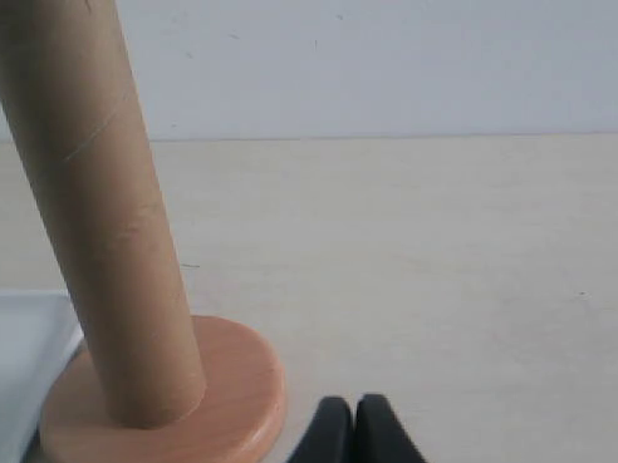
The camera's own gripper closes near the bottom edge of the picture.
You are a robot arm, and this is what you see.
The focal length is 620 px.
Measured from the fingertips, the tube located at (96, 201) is 16.4 centimeters away.
